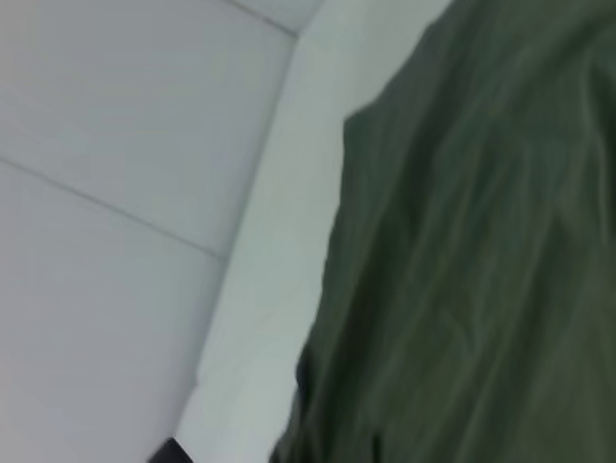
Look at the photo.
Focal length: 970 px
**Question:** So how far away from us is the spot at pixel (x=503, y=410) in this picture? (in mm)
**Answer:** About 444 mm.

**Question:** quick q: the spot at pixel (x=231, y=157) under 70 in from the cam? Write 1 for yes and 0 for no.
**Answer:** 1

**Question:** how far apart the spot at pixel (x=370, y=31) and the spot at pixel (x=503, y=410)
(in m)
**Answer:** About 0.660 m.

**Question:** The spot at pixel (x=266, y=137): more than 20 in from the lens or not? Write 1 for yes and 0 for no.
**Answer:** 1

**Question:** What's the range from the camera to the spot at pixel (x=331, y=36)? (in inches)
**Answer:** About 47.3 in.

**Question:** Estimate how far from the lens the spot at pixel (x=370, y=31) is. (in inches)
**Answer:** About 40.8 in.

